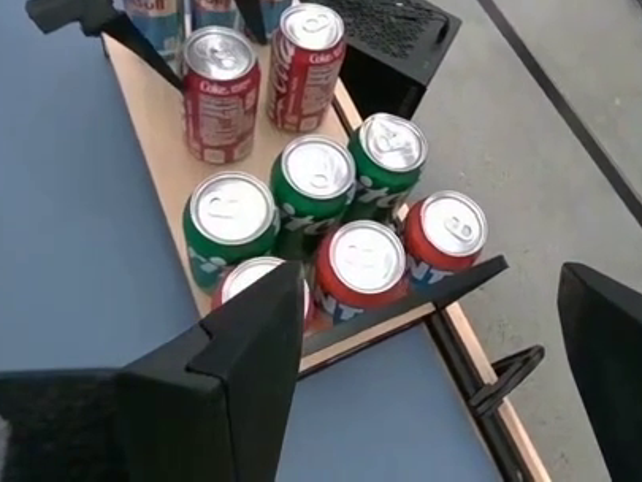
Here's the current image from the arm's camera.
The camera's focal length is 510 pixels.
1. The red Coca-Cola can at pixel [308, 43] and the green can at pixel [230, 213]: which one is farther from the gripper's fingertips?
red Coca-Cola can
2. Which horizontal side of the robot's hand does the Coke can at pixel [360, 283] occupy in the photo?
left
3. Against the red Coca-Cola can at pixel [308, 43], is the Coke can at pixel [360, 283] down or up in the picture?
down
